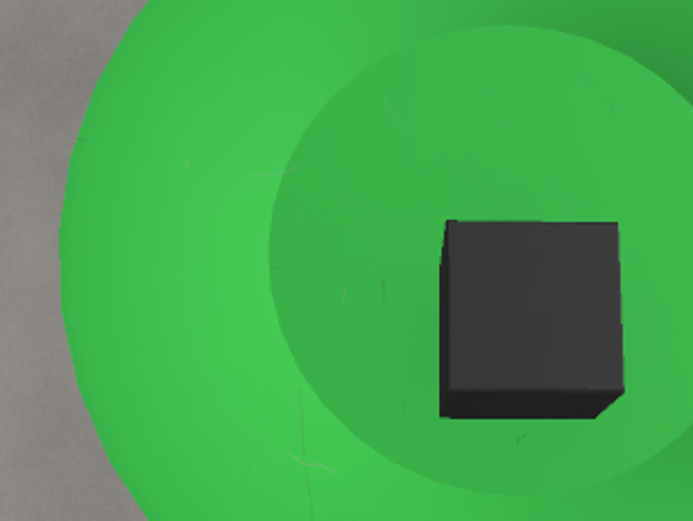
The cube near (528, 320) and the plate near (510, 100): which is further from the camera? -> the plate
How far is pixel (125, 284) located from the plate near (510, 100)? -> about 8.7 cm
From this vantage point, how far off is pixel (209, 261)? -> about 21.9 cm
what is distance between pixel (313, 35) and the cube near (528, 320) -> about 8.2 cm
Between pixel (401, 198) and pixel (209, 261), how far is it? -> about 4.1 cm
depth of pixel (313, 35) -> about 23.3 cm
